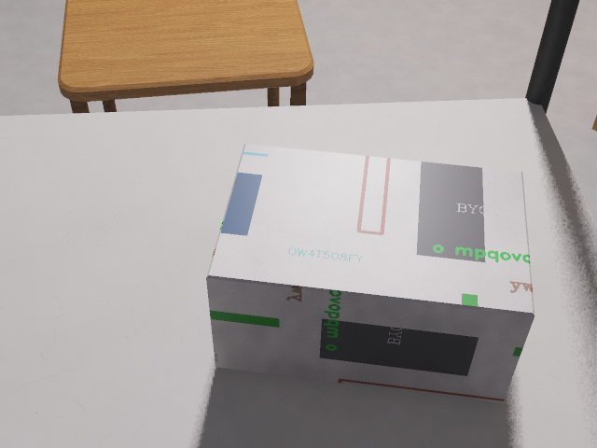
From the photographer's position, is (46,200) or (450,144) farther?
(450,144)

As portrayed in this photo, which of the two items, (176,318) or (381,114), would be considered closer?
(176,318)

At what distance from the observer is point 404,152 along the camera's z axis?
438 millimetres

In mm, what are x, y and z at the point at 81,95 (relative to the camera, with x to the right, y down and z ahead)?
(-362, -214, 1342)

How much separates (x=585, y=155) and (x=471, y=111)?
5.228ft

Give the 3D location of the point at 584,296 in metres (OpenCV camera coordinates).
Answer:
(0.132, 0.033, 0.370)

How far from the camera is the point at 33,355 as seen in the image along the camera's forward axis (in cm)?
34.3

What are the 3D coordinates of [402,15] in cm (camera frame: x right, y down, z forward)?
(30.6, -61.4, 236.5)

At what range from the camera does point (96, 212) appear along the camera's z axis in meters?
0.403

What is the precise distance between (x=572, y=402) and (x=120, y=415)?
0.604 feet

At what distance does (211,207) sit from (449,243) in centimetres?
14.1

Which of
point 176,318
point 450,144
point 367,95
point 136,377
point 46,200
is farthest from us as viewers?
point 367,95

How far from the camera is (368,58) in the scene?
221.0 cm

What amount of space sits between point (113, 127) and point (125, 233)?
0.084m

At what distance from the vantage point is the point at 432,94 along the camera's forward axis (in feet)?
6.886

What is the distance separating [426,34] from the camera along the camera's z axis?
7.540ft

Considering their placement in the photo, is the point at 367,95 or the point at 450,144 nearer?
the point at 450,144

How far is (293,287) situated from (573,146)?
181.2 centimetres

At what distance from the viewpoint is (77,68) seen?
4.509 ft

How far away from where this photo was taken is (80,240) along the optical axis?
38.9cm

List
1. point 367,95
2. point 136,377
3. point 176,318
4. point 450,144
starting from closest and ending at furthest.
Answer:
point 136,377 → point 176,318 → point 450,144 → point 367,95

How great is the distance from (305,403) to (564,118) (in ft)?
6.136

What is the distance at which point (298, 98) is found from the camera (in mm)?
1419
